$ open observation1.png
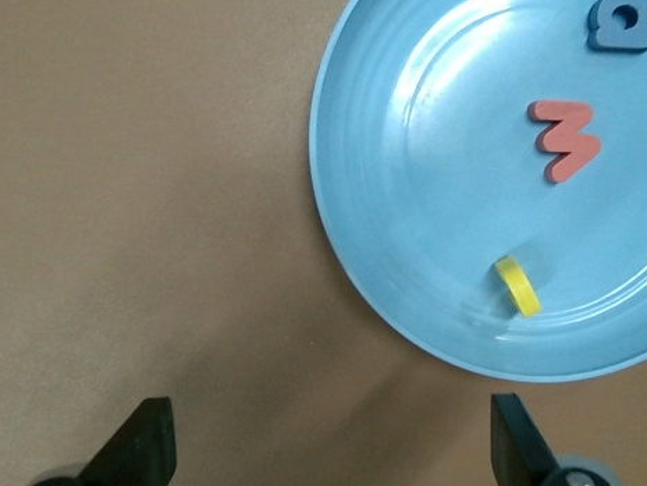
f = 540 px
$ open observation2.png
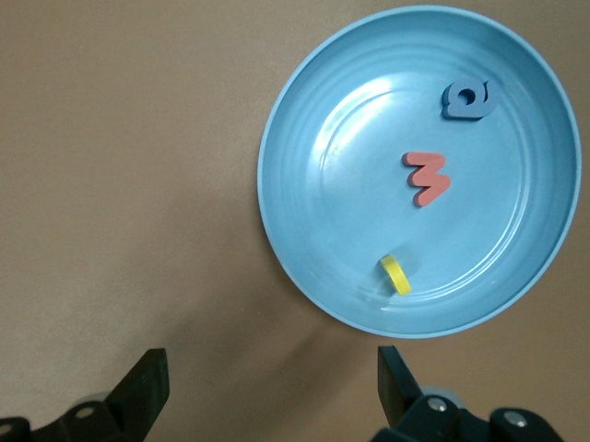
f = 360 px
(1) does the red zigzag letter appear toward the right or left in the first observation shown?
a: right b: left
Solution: a
